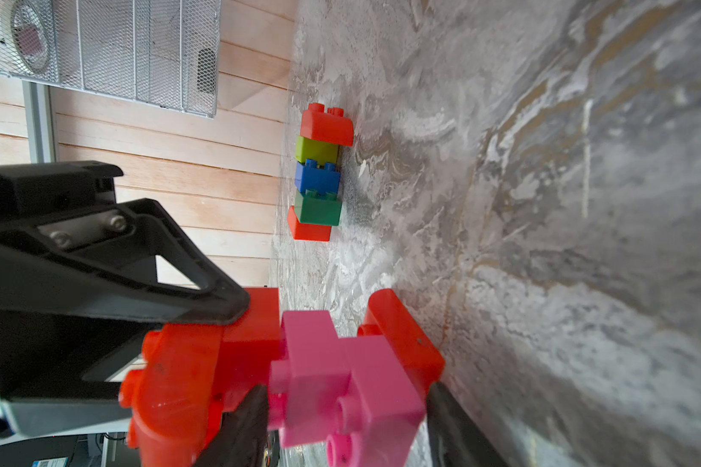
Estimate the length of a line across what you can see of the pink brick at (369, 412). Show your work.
Physical size ≈ 2.7 cm
Edges: (336, 409), (422, 419)
Size in the image = sqrt((422 - 336)^2 + (419 - 409)^2) = 87 px
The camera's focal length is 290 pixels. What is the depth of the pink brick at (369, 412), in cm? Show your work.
Depth = focal length * physical size / size in the image = 290 * 2.7 / 87 = 9.0 cm
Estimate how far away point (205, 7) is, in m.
0.480
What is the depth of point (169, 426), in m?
0.071
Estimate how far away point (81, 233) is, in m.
0.108
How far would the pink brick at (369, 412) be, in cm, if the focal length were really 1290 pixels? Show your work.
Depth = focal length * physical size / size in the image = 1290 * 2.7 / 87 = 40.0 cm
